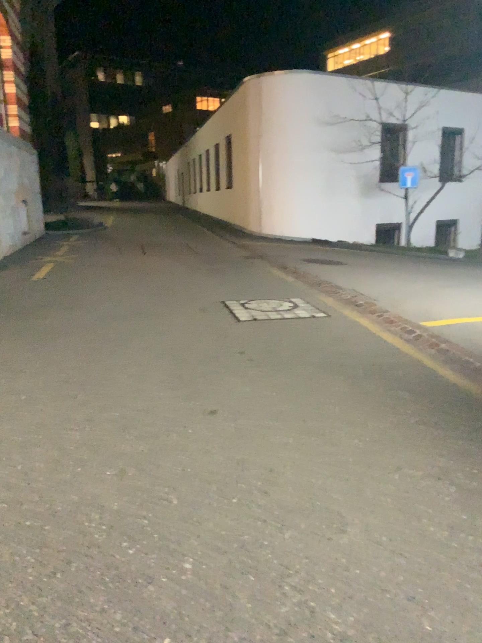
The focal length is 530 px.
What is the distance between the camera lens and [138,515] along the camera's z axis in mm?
2404

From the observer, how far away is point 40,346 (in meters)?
4.68

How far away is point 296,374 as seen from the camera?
13.7 ft

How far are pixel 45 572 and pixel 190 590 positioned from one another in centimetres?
57

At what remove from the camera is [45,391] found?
3.78 meters

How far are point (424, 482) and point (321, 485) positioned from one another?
21.0 inches

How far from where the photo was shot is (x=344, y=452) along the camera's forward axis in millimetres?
2994

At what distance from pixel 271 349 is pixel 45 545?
9.34 feet

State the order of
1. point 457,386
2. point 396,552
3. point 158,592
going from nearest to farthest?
point 158,592 < point 396,552 < point 457,386

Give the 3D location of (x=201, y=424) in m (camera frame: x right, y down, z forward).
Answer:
(-0.24, 0.69, 3.32)

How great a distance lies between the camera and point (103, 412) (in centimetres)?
347

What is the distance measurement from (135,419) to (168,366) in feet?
3.18

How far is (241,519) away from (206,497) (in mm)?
239

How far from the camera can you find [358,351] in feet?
15.5

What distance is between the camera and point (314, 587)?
78.2 inches

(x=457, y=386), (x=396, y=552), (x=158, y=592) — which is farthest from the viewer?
(x=457, y=386)

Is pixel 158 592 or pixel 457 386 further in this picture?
pixel 457 386

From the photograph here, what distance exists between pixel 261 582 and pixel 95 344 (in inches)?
125

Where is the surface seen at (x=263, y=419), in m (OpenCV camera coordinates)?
(0.15, 0.67, 3.41)

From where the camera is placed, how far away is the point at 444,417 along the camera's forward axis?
11.4 feet

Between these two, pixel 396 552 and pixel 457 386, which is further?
pixel 457 386

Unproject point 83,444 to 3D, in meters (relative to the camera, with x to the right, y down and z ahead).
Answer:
(-0.90, 0.74, 3.03)
